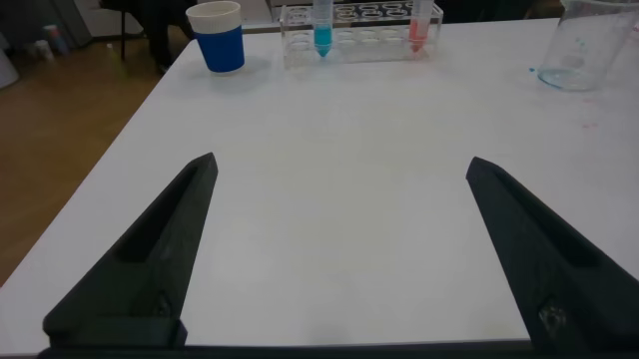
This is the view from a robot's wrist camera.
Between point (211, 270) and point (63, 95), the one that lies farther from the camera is point (63, 95).
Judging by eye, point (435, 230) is 26.9 cm from the camera.
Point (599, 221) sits 26.8 cm from the camera.
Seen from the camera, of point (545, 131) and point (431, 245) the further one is point (545, 131).
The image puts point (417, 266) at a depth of 24.6 cm.
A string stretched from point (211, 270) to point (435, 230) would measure 18.5 cm.
